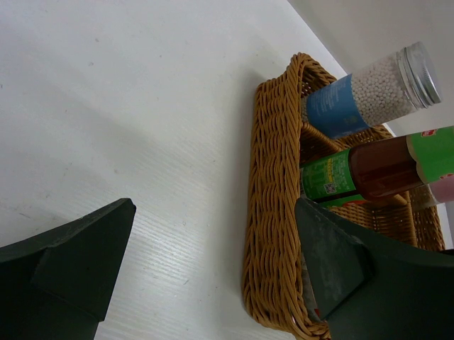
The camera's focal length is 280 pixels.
How far left or right should I steer the arm to line up with the green-capped red bottle at x=380, y=169?
Right 0.134 metres.
Is the jar at x=398, y=85 positioned to the left or right of the gripper in this frame?
Right.
Robot, how far forward along the gripper's pointing direction is the green-capped red bottle at x=380, y=169 from your fingertips?
Roughly 0.062 metres.
Depth estimate for the jar at x=398, y=85, please.
Roughly 0.236 metres.
